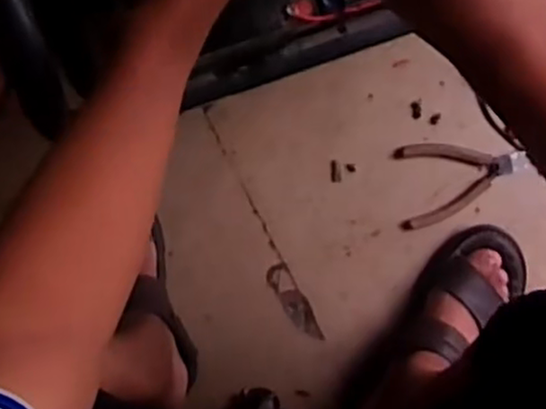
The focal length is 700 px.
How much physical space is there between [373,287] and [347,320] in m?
0.05

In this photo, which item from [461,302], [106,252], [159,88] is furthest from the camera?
[461,302]

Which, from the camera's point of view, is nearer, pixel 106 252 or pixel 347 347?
pixel 106 252

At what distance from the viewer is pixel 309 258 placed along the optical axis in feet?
2.81

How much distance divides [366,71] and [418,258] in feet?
0.77

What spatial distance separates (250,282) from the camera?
2.837 feet

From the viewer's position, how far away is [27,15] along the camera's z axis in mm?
429

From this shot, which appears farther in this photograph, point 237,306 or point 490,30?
point 237,306

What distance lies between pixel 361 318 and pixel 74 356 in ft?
1.74

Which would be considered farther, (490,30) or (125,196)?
(125,196)

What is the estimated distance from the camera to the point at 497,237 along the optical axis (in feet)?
2.71

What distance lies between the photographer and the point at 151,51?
44.5 cm

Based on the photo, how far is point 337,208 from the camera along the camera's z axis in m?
0.85

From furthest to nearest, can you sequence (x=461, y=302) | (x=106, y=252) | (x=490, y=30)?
(x=461, y=302), (x=106, y=252), (x=490, y=30)

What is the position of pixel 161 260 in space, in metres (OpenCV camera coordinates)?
(-0.136, 0.068, 0.853)

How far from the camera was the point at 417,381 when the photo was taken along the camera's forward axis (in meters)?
0.71

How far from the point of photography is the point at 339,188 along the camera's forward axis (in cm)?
84.9

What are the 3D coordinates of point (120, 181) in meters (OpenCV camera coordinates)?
(-0.092, -0.014, 0.424)

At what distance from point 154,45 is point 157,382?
0.42 m

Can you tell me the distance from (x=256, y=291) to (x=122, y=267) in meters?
0.45

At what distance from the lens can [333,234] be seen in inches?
33.46

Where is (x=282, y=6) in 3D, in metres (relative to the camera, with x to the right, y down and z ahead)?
(0.008, -0.164, 0.582)

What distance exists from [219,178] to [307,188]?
0.352 ft
